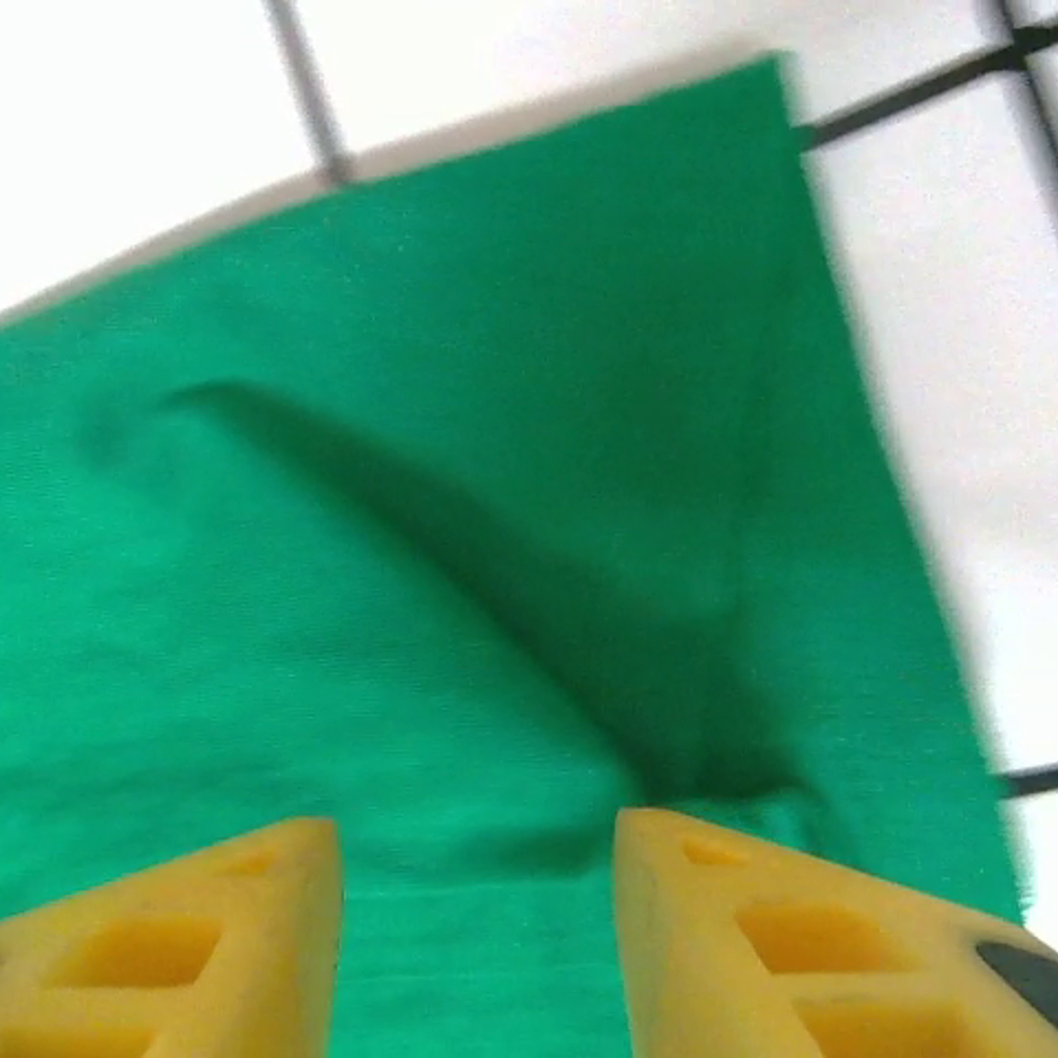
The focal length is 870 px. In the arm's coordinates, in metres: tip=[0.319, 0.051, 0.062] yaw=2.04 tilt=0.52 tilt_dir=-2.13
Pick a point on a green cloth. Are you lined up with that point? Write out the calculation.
Green cloth: at (448, 512)
Going straight down, the gripper lands at: (562, 738)
Offset right in the image ≈ -0.018 m
Offset up in the image ≈ 0.037 m
Image right, in the arm's axes = (cos(yaw), sin(yaw)) = (cos(2.04), sin(2.04)) = (-0.452, 0.892)
Image up, in the arm's axes = (-sin(yaw), cos(yaw)) = (-0.892, -0.452)
Move = offset right × image right + offset up × image up = -0.018 × (-0.452, 0.892) + 0.037 × (-0.892, -0.452) = (-0.025, -0.033) m
Target = tip + move = (0.319, 0.051) + (-0.025, -0.033) = (0.294, 0.018) m
Distance to move = √((-0.025)² + (-0.033)²) = 0.041 m
Lined up (within 0.02 m)? 0.041 ≥ 0.02, so no
